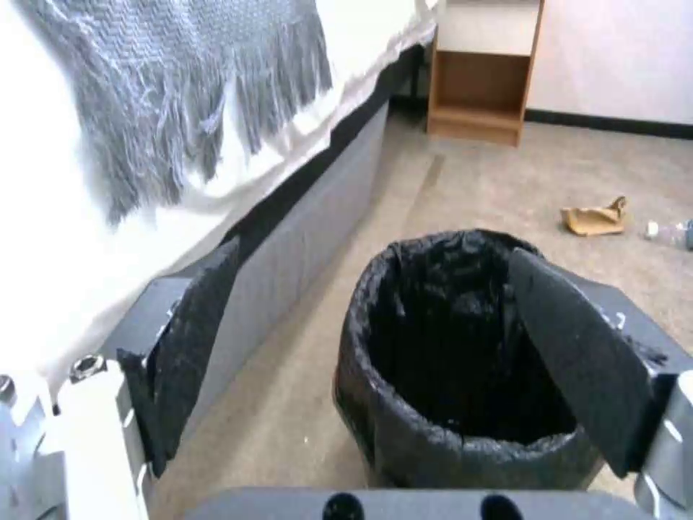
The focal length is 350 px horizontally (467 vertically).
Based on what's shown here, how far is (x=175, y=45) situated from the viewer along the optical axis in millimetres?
321

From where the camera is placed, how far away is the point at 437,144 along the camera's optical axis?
150.7cm

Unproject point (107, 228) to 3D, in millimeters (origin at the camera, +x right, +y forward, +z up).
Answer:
(-208, 304, 19)

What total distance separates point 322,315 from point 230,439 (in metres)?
0.275

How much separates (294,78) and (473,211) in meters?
0.752

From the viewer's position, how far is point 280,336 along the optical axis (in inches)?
29.13

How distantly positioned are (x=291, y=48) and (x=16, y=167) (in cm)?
34.7

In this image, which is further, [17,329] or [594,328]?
[17,329]

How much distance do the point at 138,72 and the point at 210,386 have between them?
1.378 feet

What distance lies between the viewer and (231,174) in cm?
44.7

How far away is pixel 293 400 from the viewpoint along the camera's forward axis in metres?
0.628

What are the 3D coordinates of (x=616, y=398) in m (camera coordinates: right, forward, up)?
(0.068, 0.088, -0.026)

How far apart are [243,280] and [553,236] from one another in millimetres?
860

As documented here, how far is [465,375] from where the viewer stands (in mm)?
495

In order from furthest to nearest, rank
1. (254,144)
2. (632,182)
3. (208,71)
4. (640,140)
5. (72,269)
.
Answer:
(640,140), (632,182), (254,144), (208,71), (72,269)

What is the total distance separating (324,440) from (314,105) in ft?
1.366

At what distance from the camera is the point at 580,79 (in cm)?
159.6

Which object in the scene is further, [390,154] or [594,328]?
[390,154]

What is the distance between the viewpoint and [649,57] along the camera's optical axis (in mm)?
1471

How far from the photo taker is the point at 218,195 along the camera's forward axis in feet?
1.441

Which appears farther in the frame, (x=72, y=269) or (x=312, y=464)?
(x=312, y=464)

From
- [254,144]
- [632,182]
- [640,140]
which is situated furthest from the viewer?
[640,140]

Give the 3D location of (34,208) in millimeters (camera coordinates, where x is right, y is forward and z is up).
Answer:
(-223, 249, 27)
